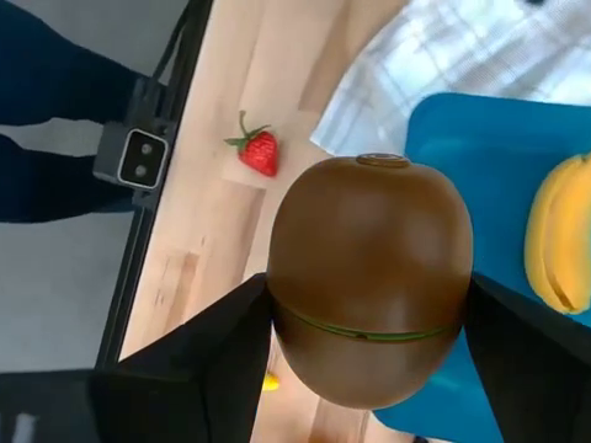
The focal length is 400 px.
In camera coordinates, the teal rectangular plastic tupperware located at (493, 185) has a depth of 27 cm.
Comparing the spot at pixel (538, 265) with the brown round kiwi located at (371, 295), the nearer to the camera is the brown round kiwi located at (371, 295).
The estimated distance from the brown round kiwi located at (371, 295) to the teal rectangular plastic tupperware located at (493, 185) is 22 cm.
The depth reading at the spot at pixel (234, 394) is 7 cm.
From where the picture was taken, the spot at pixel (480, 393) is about 24 cm away.
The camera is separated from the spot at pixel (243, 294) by 9 cm.
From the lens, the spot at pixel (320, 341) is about 9 cm away.
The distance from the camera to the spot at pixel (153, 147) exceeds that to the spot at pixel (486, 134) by 9 cm.
